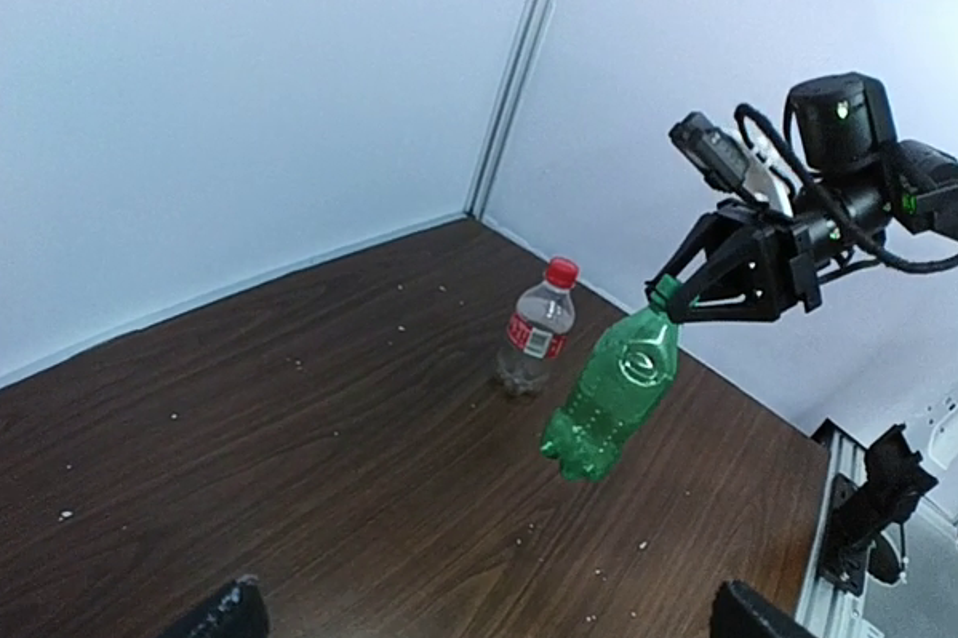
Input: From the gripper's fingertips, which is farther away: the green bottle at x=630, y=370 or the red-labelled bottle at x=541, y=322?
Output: the red-labelled bottle
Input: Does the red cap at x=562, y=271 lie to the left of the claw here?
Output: no
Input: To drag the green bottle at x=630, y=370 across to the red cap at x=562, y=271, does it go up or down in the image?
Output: up
